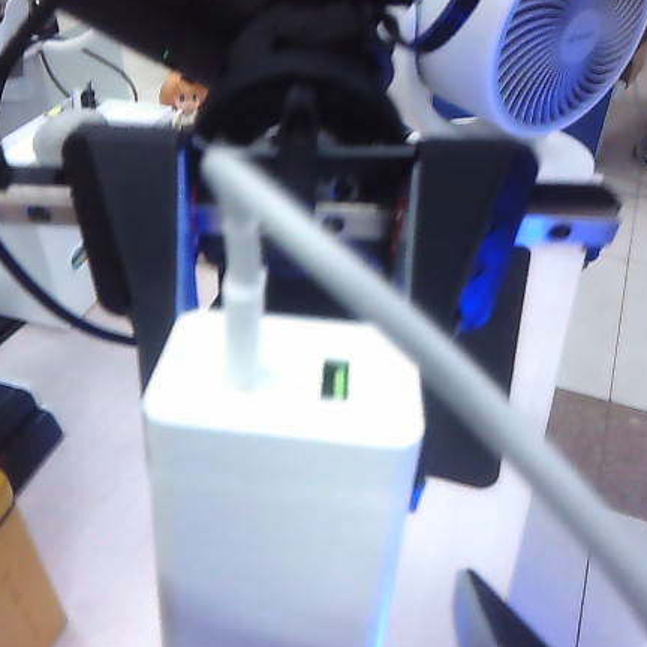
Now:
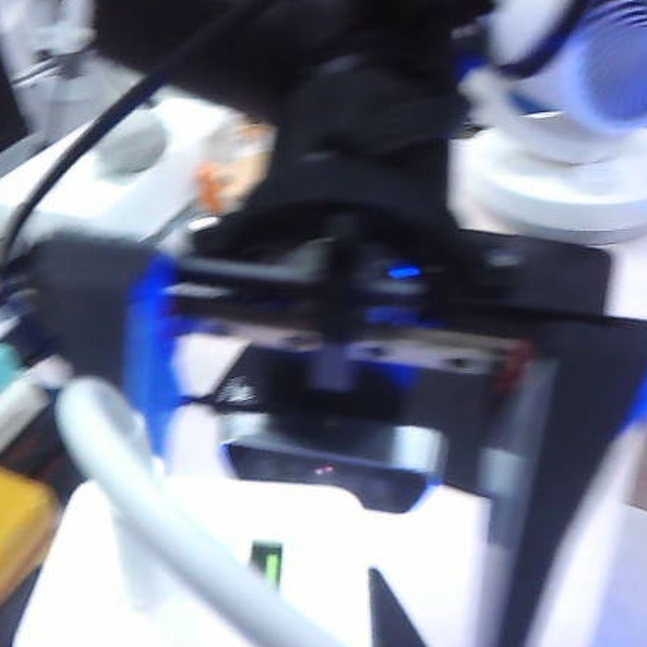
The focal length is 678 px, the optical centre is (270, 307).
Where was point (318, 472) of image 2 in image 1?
hidden
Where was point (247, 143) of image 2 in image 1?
hidden
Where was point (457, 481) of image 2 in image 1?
hidden
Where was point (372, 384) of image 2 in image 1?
hidden
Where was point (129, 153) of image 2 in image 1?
hidden
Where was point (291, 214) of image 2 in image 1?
moved
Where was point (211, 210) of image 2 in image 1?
hidden
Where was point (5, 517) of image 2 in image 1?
out of view
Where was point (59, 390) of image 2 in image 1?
[7, 384]
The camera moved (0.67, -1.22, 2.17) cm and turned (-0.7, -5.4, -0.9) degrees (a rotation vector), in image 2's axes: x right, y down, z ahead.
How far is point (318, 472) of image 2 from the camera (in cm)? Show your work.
In image 1: hidden, so can't triangulate
Estimated depth ~ 22.9 cm
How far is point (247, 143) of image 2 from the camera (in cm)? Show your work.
In image 1: hidden, so can't triangulate
Estimated depth ~ 71.2 cm
